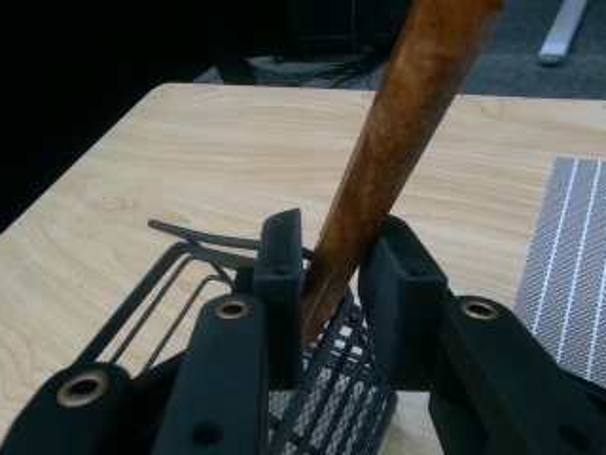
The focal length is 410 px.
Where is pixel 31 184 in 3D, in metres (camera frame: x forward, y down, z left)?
(1.020, -0.109, 0.691)

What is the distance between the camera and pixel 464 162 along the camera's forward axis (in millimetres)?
309

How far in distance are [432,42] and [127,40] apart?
133.4 cm

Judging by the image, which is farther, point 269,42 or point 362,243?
point 269,42

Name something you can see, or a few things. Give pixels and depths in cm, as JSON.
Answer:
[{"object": "brown wooden handle", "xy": [402, 133], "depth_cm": 6.8}]

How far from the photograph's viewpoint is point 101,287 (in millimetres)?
341

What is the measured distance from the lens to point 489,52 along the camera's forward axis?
1.35m

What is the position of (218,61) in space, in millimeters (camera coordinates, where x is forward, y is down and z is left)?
(1379, -560, 285)

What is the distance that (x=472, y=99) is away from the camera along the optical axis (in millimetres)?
349

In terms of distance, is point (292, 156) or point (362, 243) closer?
point (362, 243)

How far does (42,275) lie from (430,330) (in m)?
0.40

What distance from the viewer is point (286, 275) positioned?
77 mm

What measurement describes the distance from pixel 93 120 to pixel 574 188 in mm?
1182

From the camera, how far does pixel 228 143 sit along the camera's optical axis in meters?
0.42

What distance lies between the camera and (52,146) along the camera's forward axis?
1047 mm

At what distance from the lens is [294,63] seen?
147.4 centimetres

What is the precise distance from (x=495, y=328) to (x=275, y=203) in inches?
11.09
